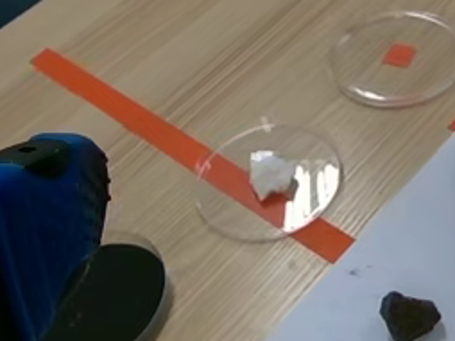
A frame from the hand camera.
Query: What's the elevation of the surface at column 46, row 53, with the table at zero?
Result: 0.0 centimeters
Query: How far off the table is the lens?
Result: 32.2 centimeters
